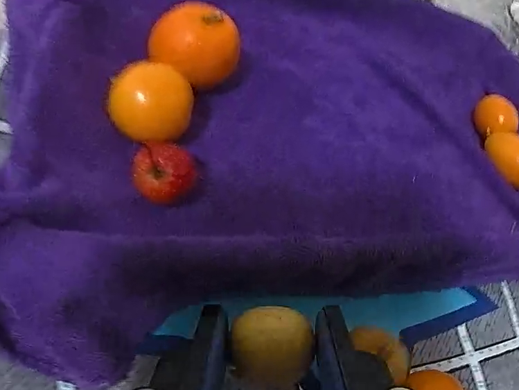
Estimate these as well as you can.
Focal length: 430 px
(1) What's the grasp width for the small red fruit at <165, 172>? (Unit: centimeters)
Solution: 2.4
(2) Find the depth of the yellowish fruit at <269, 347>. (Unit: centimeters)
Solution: 10.8
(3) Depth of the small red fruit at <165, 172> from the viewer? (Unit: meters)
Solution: 0.147
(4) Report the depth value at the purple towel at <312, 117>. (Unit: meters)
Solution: 0.213
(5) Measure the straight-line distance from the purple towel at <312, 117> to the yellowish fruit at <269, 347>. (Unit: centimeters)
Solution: 13.6
